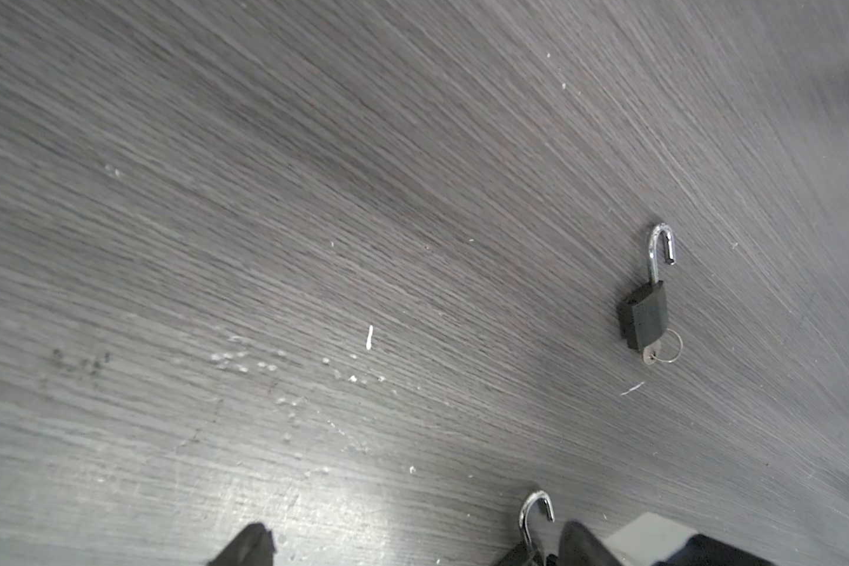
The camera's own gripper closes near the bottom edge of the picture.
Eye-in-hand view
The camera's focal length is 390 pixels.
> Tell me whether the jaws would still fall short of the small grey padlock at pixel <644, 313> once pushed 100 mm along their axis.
yes
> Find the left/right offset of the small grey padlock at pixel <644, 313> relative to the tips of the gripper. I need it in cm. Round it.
right 14 cm
